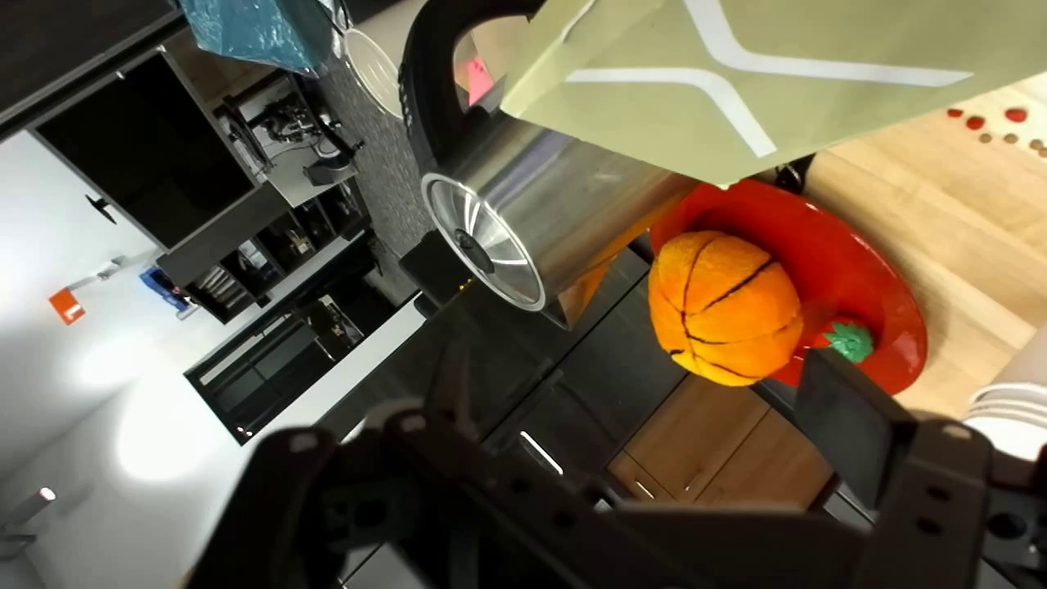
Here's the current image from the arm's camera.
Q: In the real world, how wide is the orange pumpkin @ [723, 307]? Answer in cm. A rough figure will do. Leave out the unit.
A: 14
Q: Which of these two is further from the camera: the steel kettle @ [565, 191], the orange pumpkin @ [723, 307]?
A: orange pumpkin
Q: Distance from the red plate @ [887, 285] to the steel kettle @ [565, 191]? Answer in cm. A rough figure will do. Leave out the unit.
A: 27
